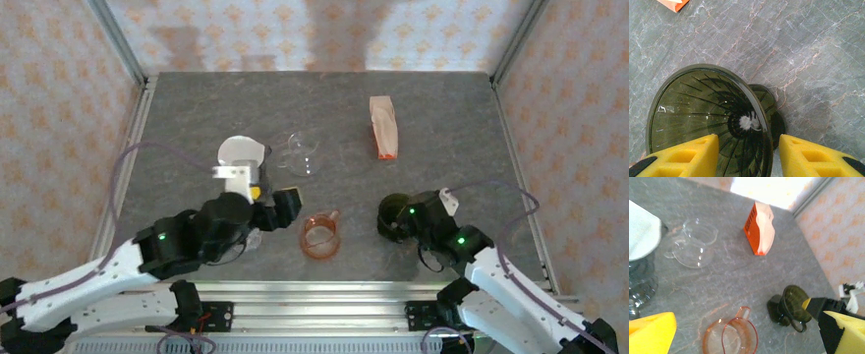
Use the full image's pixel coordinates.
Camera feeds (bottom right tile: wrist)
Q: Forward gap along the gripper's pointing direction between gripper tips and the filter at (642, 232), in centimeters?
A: About 12.9 cm
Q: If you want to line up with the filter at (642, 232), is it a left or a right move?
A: Left
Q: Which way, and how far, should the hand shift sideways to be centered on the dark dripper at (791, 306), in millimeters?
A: Right by 128 mm
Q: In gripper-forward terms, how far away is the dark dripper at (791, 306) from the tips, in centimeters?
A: About 25.7 cm
